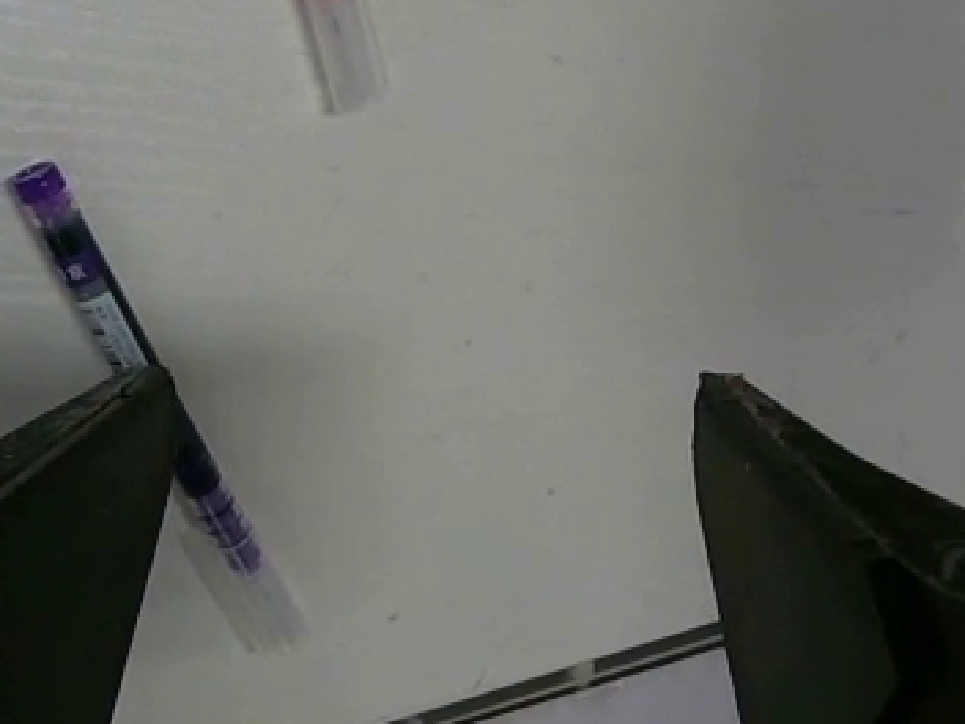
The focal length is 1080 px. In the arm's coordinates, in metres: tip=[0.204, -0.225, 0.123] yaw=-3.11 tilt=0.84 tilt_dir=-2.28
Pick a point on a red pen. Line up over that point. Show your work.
Red pen: pixel (344, 45)
Spot straight below the gripper: (141, 230)
Error right in the picture ≈ 0.050 m
Error up in the picture ≈ 0.037 m
Picture right, in the arm's axes = (cos(yaw), sin(yaw)) = (cos(-3.11), sin(-3.11)) = (-1.000, -0.032)
Picture up, in the arm's axes = (-sin(yaw), cos(yaw)) = (0.032, -1.000)
Move = error right × picture right + error up × picture up = 0.050 × (-1.000, -0.032) + 0.037 × (0.032, -1.000) = (-0.049, -0.039) m
Goal = tip + move = (0.204, -0.225) + (-0.049, -0.039) = (0.155, -0.264) m
Length of the move = √((-0.049)² + (-0.039)²) = 0.063 m
Lined up to begin with (within 0.02 m)? 0.063 ≥ 0.02, so no
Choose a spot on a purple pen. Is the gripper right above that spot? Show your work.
Purple pen: pixel (253, 599)
Spot straight below the gripper: (141, 230)
Error right in the picture ≈ 0.020 m
Error up in the picture ≈ -0.101 m
Picture right, in the arm's axes = (cos(yaw), sin(yaw)) = (cos(-3.11), sin(-3.11)) = (-1.000, -0.032)
Picture up, in the arm's axes = (-sin(yaw), cos(yaw)) = (0.032, -1.000)
Move = error right × picture right + error up × picture up = 0.020 × (-1.000, -0.032) + (-0.101) × (0.032, -1.000) = (-0.023, 0.100) m
Goal = tip + move = (0.204, -0.225) + (-0.023, 0.100) = (0.181, -0.125) m
Length of the move = √((-0.023)² + 0.100²) = 0.103 m
Lined up (within 0.02 m)? 0.103 ≥ 0.02, so no
